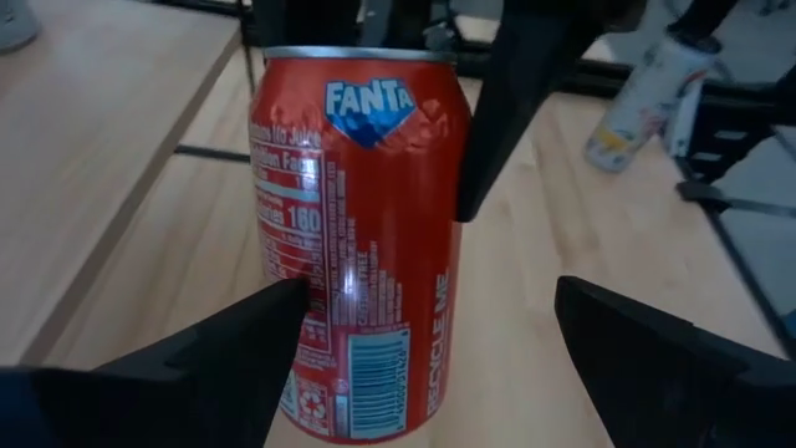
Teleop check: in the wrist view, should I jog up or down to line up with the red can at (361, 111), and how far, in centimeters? 4.9 up
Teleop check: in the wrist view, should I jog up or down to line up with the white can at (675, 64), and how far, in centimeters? 7.3 up
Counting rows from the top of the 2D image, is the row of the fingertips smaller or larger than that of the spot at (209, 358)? smaller
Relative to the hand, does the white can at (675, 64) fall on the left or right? right
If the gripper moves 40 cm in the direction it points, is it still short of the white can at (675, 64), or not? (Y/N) N
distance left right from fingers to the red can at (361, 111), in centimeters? 1.9 left
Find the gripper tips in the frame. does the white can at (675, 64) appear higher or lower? higher
